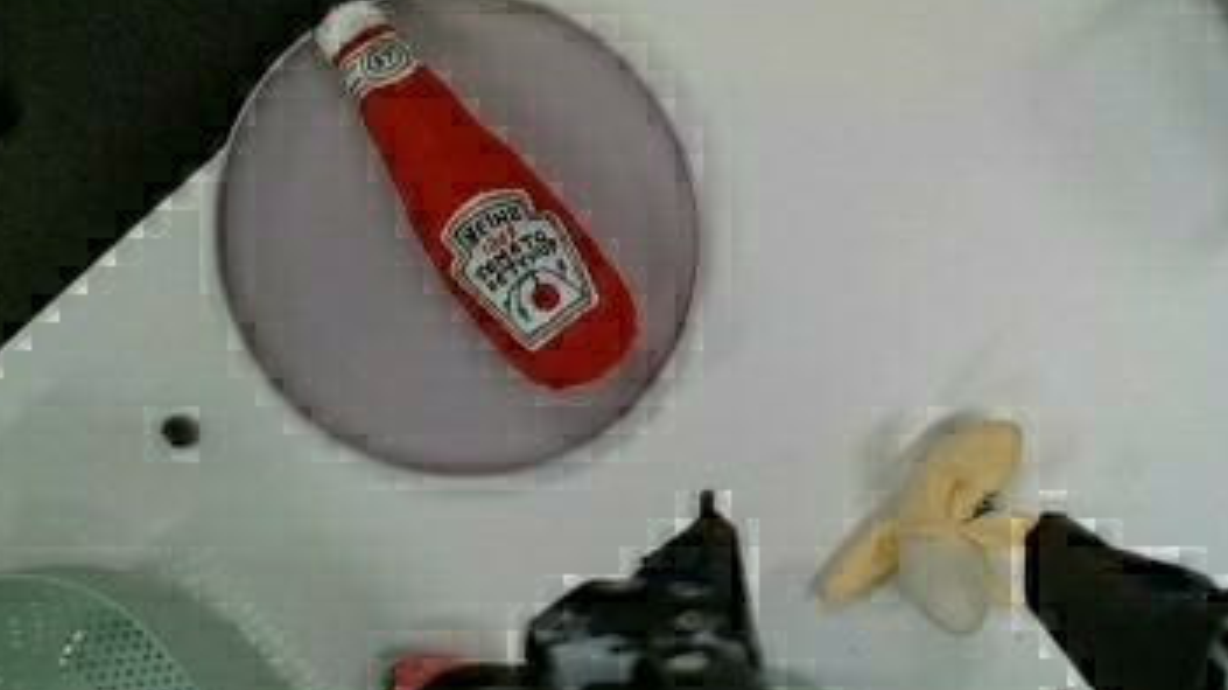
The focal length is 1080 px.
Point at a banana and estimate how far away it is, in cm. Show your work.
Position in the image: (932, 527)
Opposite edges: (903, 496), (1008, 594)
Size in the image = sqrt((1008 - 903)^2 + (594 - 496)^2) = 144 px
Real size ≈ 7.9 cm
Depth = focal length * real size / size in the image = 1080 * 7.9 / 144 = 59.2 cm
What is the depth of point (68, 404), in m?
0.540
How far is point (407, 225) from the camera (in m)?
0.551
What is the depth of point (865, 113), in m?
0.569
